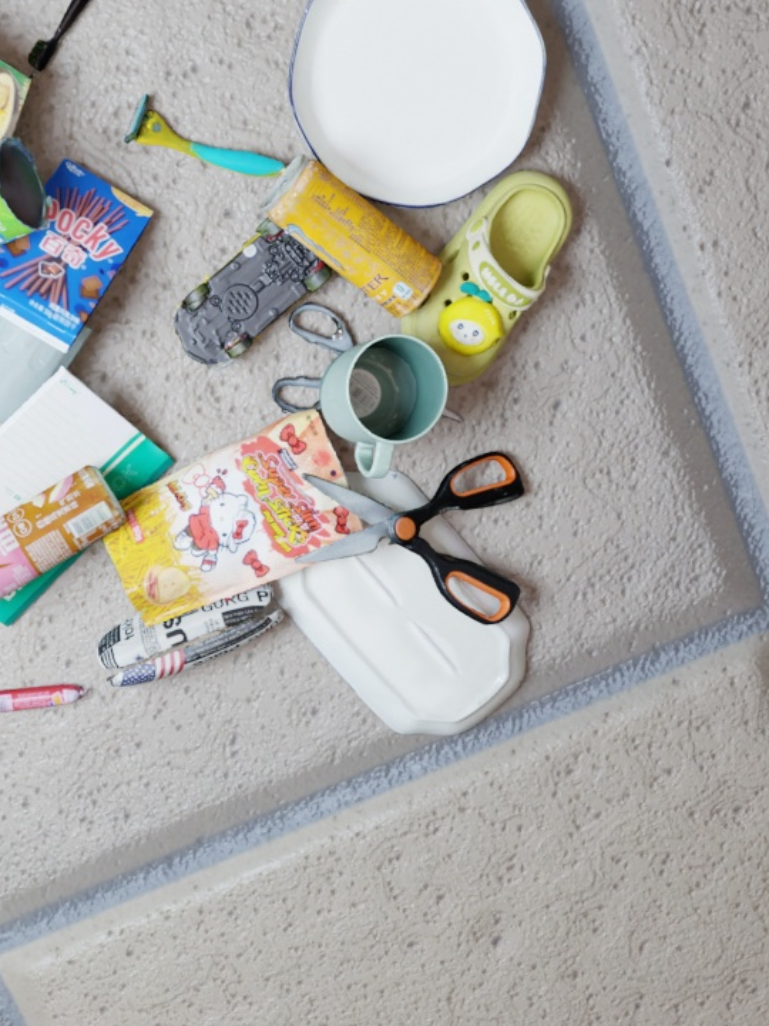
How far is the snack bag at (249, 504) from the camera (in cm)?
109.8
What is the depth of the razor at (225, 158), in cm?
106.3
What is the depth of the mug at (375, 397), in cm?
105.2
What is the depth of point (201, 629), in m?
1.088
